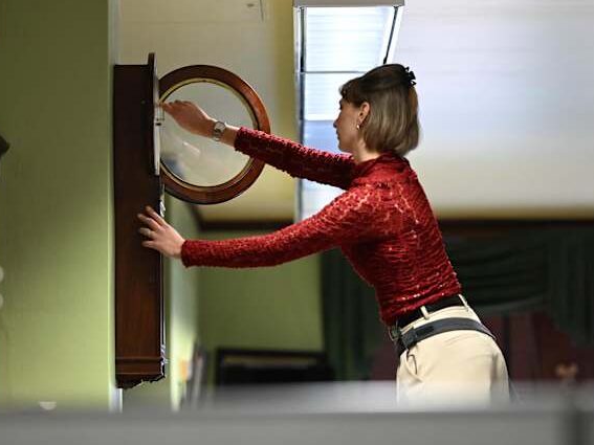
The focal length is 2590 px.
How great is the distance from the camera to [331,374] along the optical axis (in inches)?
732

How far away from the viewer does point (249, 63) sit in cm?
988

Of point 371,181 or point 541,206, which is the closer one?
point 371,181

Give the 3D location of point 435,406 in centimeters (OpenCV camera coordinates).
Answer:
(14, 19, 265)

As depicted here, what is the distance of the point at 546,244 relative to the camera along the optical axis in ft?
61.3

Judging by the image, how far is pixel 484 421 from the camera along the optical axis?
100 inches

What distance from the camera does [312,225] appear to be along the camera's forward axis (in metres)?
5.17

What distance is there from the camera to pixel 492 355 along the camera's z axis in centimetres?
532

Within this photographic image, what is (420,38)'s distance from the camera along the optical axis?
379 inches

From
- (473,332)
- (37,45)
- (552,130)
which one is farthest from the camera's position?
(552,130)

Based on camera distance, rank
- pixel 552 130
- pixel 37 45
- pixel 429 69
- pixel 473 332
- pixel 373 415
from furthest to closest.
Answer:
pixel 552 130
pixel 429 69
pixel 37 45
pixel 473 332
pixel 373 415

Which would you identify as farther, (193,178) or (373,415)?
(193,178)

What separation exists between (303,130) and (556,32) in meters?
1.66

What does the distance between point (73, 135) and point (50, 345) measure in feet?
1.68

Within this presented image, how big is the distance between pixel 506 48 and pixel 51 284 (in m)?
4.15

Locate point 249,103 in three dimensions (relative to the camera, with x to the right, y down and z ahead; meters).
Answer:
(-0.11, -0.29, 6.28)

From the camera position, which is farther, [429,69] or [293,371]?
[293,371]

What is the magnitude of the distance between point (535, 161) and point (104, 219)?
8963 millimetres

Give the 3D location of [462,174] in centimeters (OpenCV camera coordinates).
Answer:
(100, -29, 1570)

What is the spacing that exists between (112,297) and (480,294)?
41.7 feet

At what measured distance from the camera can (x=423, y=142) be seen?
1383 cm

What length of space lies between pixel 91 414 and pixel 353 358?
640 inches

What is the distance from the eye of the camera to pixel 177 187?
635 cm
